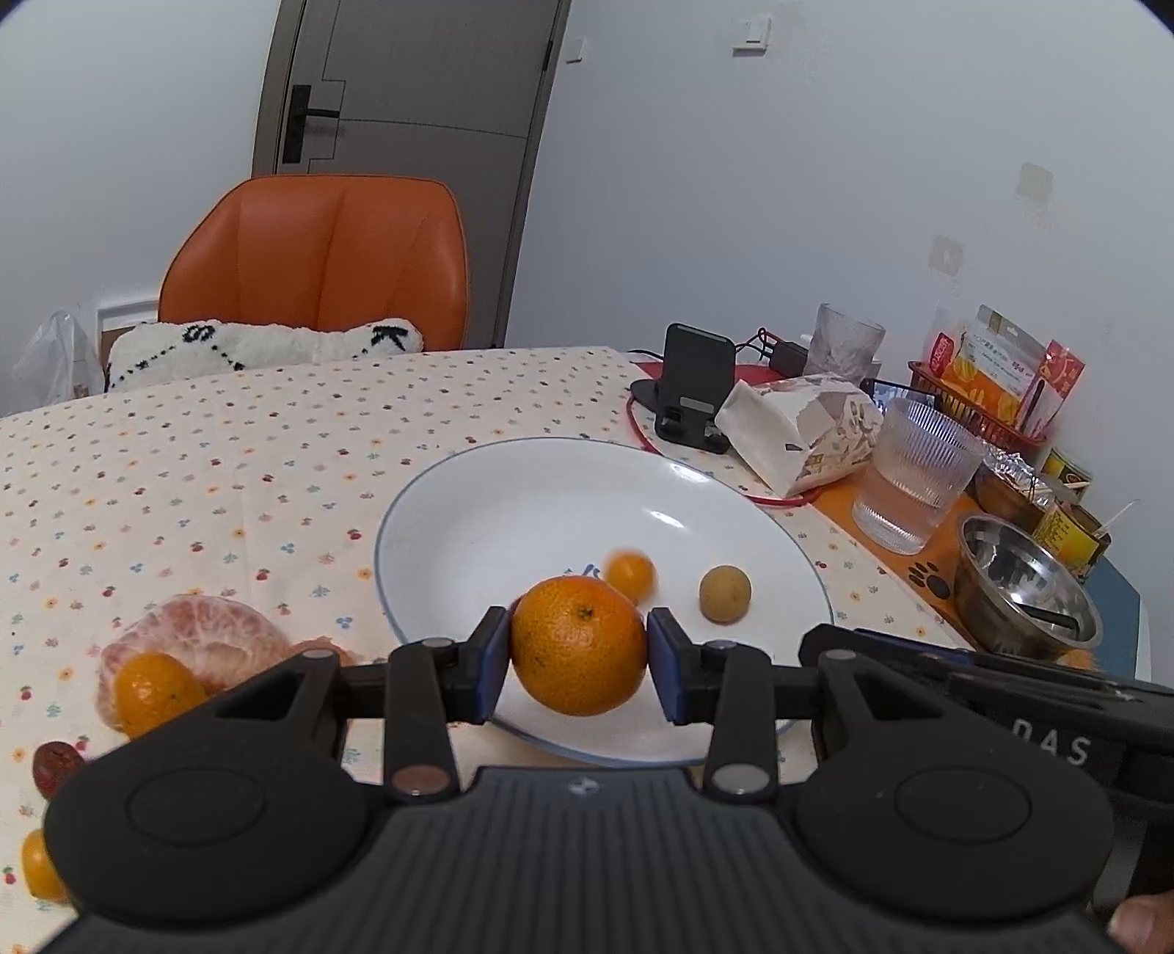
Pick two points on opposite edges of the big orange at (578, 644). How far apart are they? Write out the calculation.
Real span ≈ 3.7 cm
Edges: (578, 576), (578, 715)
Span in pixels = 715 - 576 = 139 px
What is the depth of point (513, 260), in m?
1.705
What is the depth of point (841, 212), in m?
0.772
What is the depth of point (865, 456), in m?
0.411
